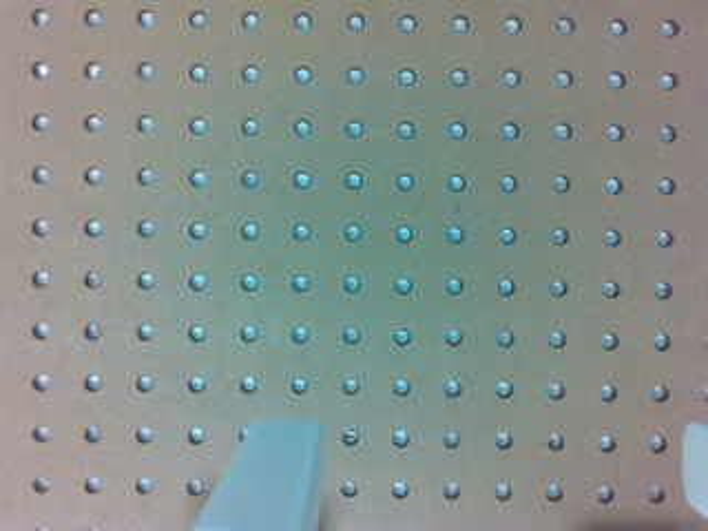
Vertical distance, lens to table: 33cm
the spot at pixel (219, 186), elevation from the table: 0cm
